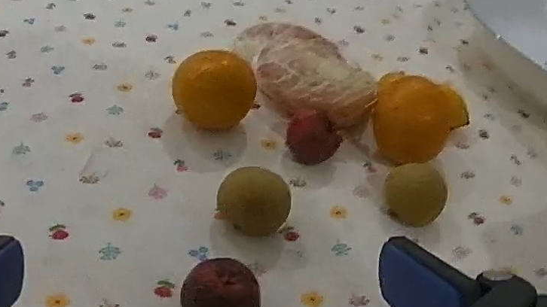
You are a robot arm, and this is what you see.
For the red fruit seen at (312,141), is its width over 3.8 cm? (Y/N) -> N
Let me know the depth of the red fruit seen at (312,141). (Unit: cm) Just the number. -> 24.5
